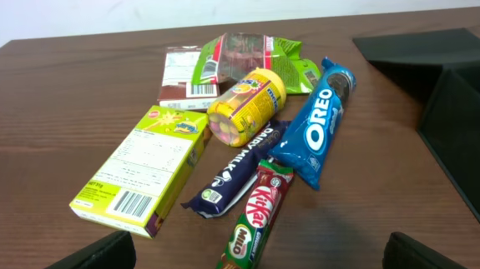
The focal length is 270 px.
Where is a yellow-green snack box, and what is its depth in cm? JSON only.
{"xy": [123, 200], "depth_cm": 23.9}
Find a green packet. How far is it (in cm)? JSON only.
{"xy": [239, 52], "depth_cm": 39.6}
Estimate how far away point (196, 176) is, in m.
0.286
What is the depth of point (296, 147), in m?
0.251
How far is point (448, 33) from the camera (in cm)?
46.9
